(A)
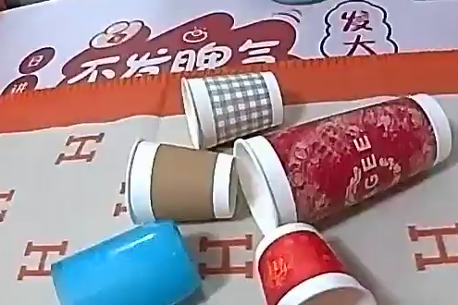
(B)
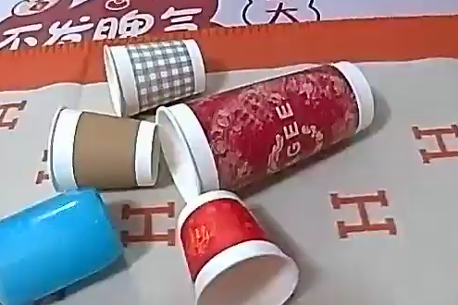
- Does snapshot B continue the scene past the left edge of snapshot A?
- No.
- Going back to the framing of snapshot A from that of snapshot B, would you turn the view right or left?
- Left.
